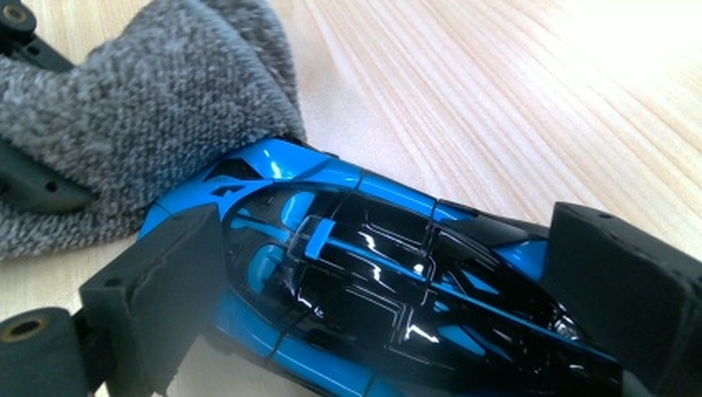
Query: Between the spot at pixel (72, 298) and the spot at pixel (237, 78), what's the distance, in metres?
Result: Roughly 0.091 metres in a straight line.
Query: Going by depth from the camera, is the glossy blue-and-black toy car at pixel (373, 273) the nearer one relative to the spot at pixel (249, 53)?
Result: yep
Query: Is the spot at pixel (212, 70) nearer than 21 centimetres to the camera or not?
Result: yep
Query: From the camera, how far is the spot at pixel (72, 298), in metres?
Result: About 0.118 metres.
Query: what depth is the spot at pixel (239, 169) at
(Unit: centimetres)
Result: 11.7 centimetres, roughly.
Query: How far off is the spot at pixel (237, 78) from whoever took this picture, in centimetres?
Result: 10.9 centimetres from the camera.
